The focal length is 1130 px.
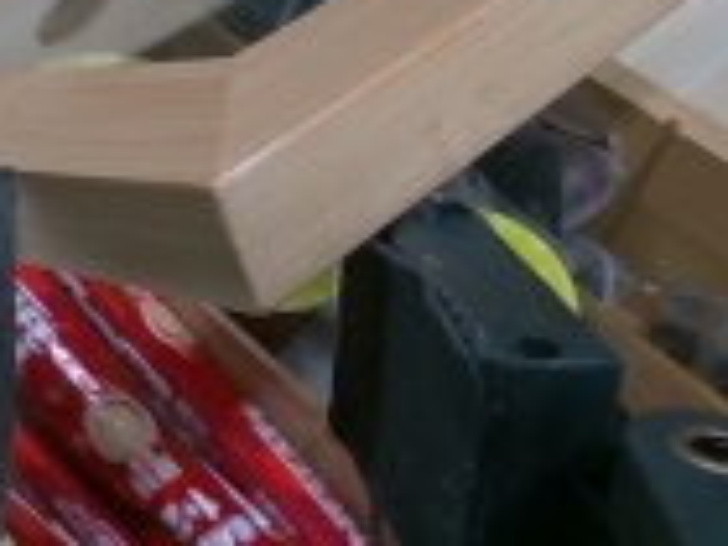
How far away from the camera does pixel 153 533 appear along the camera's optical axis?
0.719 ft

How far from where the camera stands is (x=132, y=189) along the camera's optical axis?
9.2 cm

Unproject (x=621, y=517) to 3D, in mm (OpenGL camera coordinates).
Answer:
(14, -14, -72)

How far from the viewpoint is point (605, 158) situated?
1.048 feet

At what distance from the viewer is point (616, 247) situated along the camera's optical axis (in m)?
0.355

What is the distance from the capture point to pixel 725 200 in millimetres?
326

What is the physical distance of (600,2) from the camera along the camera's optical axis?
11.4 centimetres

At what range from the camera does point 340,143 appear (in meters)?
0.089

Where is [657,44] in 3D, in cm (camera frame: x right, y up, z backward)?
(10.8, 8.9, -46.8)

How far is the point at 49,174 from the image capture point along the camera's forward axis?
0.100 meters

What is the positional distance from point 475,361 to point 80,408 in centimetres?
17.0

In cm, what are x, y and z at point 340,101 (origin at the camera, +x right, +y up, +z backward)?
(-0.2, 1.3, -8.9)

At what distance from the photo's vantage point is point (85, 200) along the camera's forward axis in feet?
0.322
